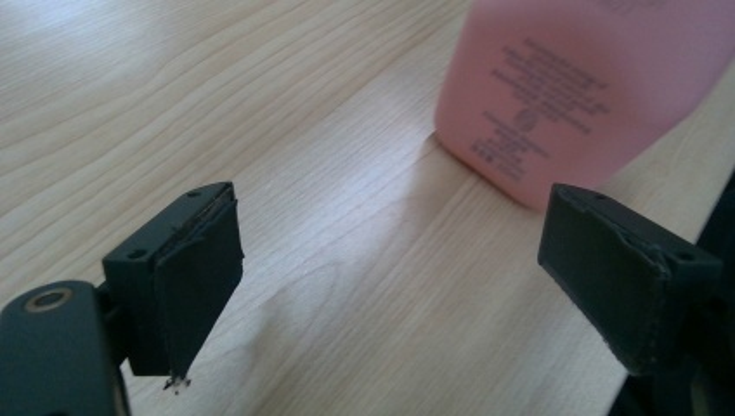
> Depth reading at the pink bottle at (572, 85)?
Close to 4.2 inches.
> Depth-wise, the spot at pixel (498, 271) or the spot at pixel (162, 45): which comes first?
The spot at pixel (498, 271), it seems.
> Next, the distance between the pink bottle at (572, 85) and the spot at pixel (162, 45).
approx 7.1 inches
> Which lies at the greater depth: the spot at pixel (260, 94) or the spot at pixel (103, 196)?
It's the spot at pixel (260, 94).
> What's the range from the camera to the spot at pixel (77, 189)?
It's roughly 5.6 inches from the lens.
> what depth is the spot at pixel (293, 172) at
It's roughly 6.1 inches from the lens.
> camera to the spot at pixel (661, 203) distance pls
Somewhere near 6.5 inches.
